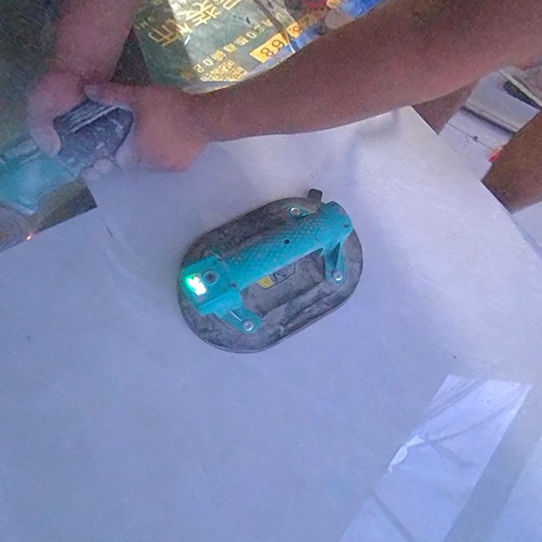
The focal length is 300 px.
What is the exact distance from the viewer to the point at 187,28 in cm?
90.7

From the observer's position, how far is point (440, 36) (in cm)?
21.2

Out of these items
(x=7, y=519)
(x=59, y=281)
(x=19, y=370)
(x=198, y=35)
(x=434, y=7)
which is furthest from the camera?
(x=198, y=35)

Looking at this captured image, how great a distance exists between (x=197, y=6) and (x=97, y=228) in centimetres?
94.5

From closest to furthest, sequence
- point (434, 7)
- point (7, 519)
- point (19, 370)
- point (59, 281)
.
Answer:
point (434, 7), point (7, 519), point (19, 370), point (59, 281)

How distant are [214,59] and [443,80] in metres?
0.841

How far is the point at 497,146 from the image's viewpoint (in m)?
0.776

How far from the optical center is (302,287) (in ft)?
1.229

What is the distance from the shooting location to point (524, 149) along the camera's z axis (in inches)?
16.99

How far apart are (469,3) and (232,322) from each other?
329 millimetres

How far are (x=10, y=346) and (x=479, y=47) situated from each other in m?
0.517

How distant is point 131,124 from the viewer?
355mm

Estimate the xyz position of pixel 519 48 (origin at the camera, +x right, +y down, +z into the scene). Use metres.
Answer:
(0.158, -0.141, 0.192)

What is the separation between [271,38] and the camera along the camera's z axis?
903 mm

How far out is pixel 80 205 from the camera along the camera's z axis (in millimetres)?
400

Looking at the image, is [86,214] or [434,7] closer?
[434,7]

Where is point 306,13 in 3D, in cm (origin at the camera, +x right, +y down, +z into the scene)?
(11.0, -80.2, 94.4)

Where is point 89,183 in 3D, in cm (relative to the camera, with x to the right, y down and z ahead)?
(-23.1, -11.2, 38.6)

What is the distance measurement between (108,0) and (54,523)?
0.551 m

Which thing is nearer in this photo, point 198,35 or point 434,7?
point 434,7

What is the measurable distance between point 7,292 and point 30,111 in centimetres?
25.5

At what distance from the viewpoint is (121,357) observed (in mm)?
389

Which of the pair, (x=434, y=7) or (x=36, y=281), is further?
(x=36, y=281)
